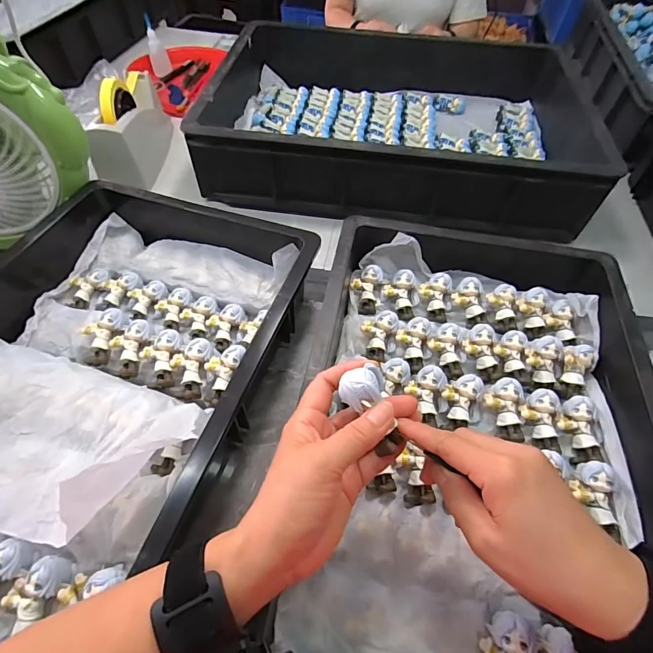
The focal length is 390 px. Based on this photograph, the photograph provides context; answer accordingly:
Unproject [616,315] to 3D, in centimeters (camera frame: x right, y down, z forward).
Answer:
(29.9, -1.1, 40.3)

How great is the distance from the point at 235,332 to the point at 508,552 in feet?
1.11

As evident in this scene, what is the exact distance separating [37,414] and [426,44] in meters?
0.85

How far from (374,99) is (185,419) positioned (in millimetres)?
697

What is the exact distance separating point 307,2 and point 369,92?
4.904 ft

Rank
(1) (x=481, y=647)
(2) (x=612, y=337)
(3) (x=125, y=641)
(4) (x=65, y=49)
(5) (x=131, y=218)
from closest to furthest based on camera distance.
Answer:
(3) (x=125, y=641)
(1) (x=481, y=647)
(2) (x=612, y=337)
(5) (x=131, y=218)
(4) (x=65, y=49)

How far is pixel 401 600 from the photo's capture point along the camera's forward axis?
298 mm

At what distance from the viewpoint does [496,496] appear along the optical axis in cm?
21.9

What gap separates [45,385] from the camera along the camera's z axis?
0.36m

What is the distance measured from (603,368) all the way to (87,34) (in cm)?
106.8

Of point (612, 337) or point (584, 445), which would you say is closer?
point (584, 445)

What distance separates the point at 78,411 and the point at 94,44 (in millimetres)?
849

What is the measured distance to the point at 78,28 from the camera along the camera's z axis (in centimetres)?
77.0

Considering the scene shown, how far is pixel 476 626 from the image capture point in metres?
0.29

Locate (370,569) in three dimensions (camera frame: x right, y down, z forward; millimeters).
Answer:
(35, 193, 310)

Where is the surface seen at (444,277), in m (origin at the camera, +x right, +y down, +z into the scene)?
(0.140, -0.058, 0.464)

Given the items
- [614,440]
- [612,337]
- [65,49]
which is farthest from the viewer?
[65,49]

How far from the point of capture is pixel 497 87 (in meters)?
0.75

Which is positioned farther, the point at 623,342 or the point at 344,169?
the point at 344,169

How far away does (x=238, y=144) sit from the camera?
0.52 metres

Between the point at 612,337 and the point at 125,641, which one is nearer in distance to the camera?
the point at 125,641

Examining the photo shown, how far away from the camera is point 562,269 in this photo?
464 mm

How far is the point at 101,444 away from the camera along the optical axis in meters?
0.33
